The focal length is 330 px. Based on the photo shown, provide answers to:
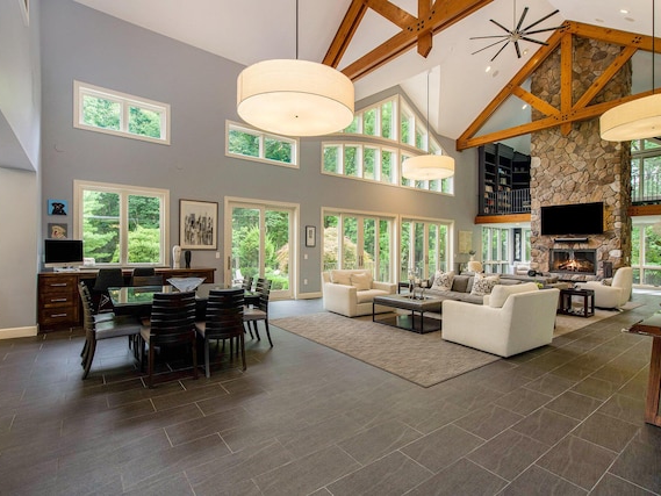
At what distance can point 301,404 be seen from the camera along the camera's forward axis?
274 centimetres

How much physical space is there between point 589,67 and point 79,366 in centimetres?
1309

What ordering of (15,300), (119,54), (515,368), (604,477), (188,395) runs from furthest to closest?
(119,54), (15,300), (515,368), (188,395), (604,477)

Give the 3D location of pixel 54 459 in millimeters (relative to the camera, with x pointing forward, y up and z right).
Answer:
(2026, -1276, -1666)

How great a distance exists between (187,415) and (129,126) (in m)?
5.68

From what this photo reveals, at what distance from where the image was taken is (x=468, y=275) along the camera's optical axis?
6722 mm

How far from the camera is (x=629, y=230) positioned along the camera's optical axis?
9.12 m

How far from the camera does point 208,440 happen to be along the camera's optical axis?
2216 millimetres

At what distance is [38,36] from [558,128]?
1239 centimetres

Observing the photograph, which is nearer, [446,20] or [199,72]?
[446,20]

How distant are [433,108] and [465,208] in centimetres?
397

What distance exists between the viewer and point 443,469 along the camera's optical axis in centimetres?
192

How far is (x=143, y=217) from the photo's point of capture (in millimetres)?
6351

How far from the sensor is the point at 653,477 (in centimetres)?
184

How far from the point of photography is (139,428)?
237 centimetres

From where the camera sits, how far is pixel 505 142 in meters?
13.5

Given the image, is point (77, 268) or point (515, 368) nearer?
point (515, 368)

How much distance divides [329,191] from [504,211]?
26.5 ft

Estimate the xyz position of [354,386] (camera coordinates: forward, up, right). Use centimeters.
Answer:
(310, -130, 23)

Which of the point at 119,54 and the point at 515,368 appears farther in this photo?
the point at 119,54

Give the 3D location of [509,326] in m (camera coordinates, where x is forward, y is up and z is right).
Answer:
(3.72, -0.90, 2.04)

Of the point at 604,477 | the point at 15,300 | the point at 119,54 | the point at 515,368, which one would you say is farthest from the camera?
the point at 119,54

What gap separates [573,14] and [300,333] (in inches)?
391
